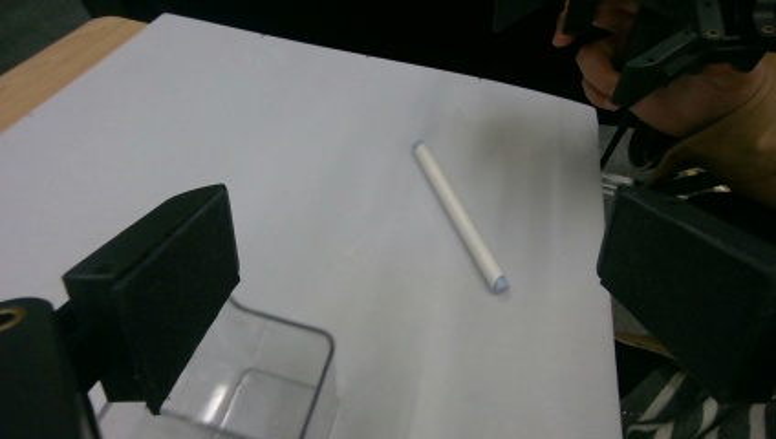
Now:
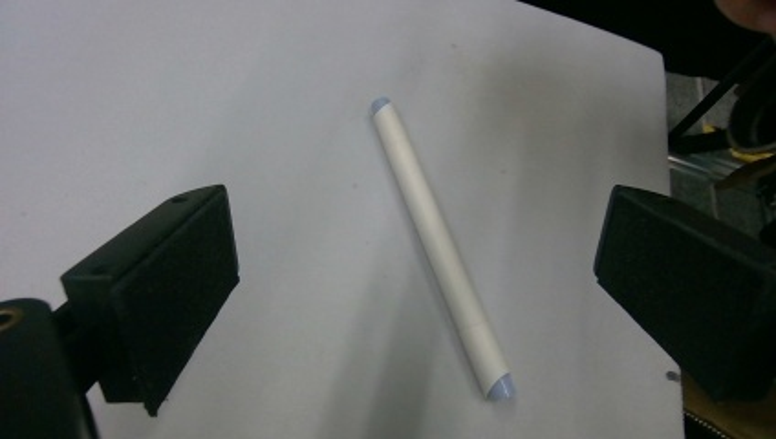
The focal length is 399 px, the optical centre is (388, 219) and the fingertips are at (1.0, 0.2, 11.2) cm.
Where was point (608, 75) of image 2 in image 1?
[558, 124]
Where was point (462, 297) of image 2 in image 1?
[474, 239]
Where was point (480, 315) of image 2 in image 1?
[485, 247]
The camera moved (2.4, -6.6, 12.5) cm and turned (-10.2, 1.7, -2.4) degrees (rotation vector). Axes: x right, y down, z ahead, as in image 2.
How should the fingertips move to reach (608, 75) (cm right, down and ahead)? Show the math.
In image 1: (558, 124)
Lens distortion: small
Without the rotation = (558, 124) rotated by (10.2, -1.7, 2.4) degrees = (559, 54)
Disparity in x = 559 − 608 = -49 px
Pixels from centre = 559 − 388 = 171 px
Depth = (focal length × move right − pixels from centre × move ahead) / disparity = (399 × 2.4 − 171 × 12.5) / (-49) = (957.6 − 2137.5) / (-49) = -1179.9 / (-49) = 24.1 cm
Right of the camera ≈ 13.5 cm
Down from the camera ≈ -8.8 cm
From the fingertips = (right, down, depth) − fingertips = (13.5, -8.8, 24.1) − (1.0, 0.2, 11.2) = (12.5, -9.0, 12.9) cm
Between the fingers? no
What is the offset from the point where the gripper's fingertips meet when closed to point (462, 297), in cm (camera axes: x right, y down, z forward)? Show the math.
In image 1: (474, 239)
Lens distortion: small
Without the rotation = (474, 239) rotated by (10.2, -1.7, 2.4) degrees = (463, 171)
Disparity in y = 171 − 297 = -126 px
Pixels from centre = 171 − 219 = -48 px
Depth = (focal length × move down − pixels from centre × move ahead) / disparity = (399 × (-6.6) − (-48) × 12.5) / (-126) = (-2633.4 − (-600)) / (-126) = -2033.4 / (-126) = 16.1 cm
Right of the camera = (x − centre x) × depth / focal length = (462 − 388) × 16.1 / 399 = 3.0 cm
Down from the camera = (y − centre y) × depth / focal length = (297 − 219) × 16.1 / 399 = 3.1 cm
From the fingertips = (right, down, depth) − fingertips = (3.0, 3.1, 16.1) − (1.0, 0.2, 11.2) = (2.0, 2.9, 4.9) cm
Between the fingers? no
